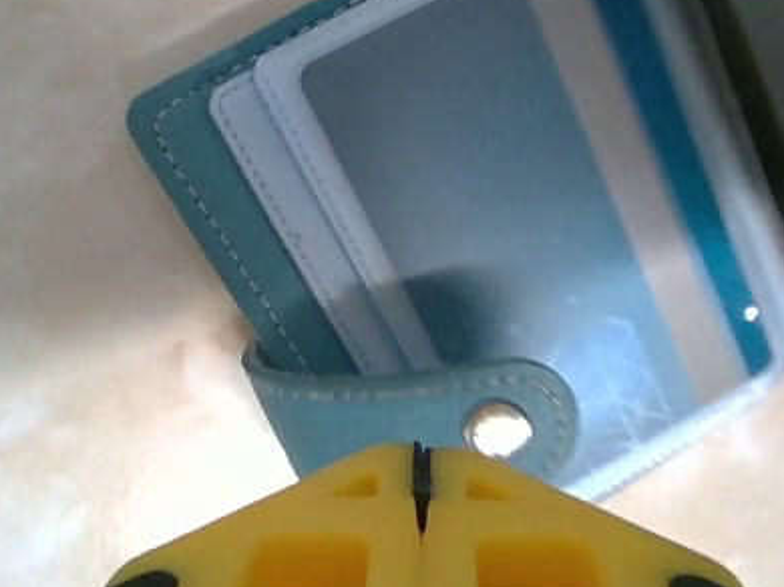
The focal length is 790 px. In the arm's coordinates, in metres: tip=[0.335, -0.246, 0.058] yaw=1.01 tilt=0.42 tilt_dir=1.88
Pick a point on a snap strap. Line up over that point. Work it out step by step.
Snap strap: at (393, 407)
Going straight down, the gripper lands at: (378, 411)
Error right in the image ≈ 0.002 m
Error up in the image ≈ 0.000 m
Image right, in the arm's axes = (cos(yaw), sin(yaw)) = (cos(1.01), sin(1.01)) = (0.532, 0.847)
Image up, in the arm's axes = (-sin(yaw), cos(yaw)) = (-0.847, 0.532)
Move = error right × image right + error up × image up = 0.002 × (0.532, 0.847) + 0.000 × (-0.847, 0.532) = (0.001, 0.002) m
New position = tip + move = (0.335, -0.246) + (0.001, 0.002) = (0.336, -0.244) m
Distance to move = √(0.001² + 0.002²) = 0.002 m
Lined up before moving (within 0.02 m)? 0.002 < 0.02, so yes
